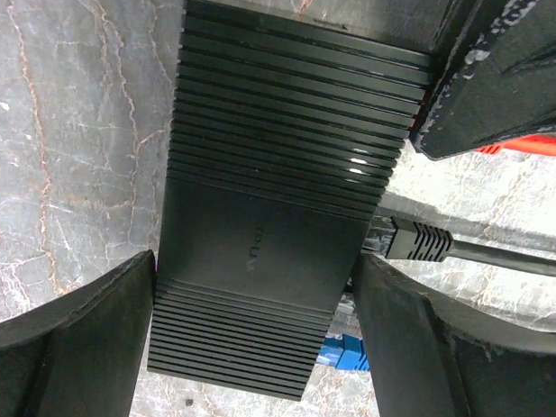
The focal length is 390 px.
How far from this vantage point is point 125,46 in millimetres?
124

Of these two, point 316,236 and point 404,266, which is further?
point 404,266

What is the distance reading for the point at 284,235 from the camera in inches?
4.94

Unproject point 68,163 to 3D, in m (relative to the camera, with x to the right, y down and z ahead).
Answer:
(-0.080, -0.017, 0.145)

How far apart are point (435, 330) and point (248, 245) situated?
0.064 meters

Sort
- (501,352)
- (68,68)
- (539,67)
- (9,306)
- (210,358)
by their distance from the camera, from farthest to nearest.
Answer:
1. (9,306)
2. (210,358)
3. (68,68)
4. (539,67)
5. (501,352)

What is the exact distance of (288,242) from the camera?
0.127 m

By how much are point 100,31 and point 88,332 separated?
3.70 inches

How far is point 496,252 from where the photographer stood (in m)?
0.145

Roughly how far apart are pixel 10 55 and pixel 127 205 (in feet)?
0.213

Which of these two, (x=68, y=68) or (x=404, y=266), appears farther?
(x=404, y=266)

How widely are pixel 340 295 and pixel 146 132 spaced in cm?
9.0

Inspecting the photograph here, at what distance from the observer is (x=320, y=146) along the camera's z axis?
0.363 ft

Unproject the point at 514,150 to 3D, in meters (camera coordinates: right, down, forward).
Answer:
(0.074, -0.018, 0.126)

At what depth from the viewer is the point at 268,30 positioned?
98mm

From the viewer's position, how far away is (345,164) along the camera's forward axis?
0.113m

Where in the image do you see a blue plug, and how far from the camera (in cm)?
(340, 351), 16.0 cm

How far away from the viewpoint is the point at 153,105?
0.133m
